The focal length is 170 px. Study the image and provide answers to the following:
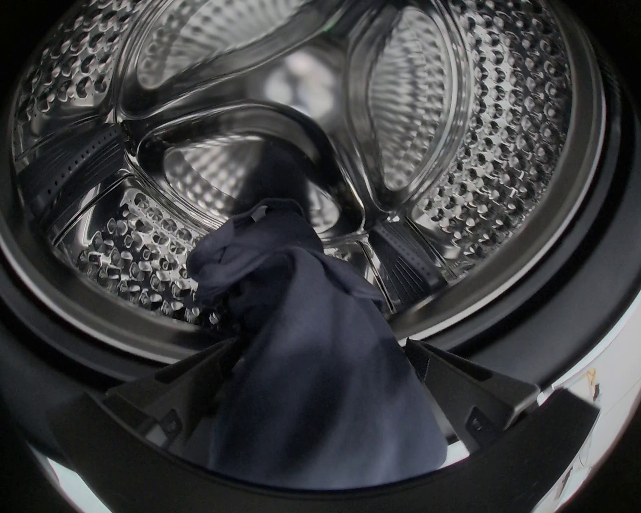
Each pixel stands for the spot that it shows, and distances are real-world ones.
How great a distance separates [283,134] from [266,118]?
3.0cm

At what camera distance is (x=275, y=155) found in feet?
0.697

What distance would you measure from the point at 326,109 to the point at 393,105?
3.62 inches

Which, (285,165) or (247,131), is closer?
(247,131)

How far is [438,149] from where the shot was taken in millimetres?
218

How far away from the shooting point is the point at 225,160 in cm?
19.9

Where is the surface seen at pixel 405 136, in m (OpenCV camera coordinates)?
(0.126, -0.177, 0.210)

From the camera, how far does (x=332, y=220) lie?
302 mm

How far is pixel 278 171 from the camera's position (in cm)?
22.8

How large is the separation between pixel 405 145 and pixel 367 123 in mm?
75

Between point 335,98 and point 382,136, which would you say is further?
point 382,136

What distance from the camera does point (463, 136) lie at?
18.4 centimetres

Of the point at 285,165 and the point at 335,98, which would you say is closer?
the point at 335,98

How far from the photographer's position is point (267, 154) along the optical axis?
208 mm

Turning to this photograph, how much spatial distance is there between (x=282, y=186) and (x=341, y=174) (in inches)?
3.49

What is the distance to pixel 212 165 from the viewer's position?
0.652 ft

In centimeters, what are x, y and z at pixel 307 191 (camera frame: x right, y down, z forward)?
(-1.9, -9.9, 25.8)
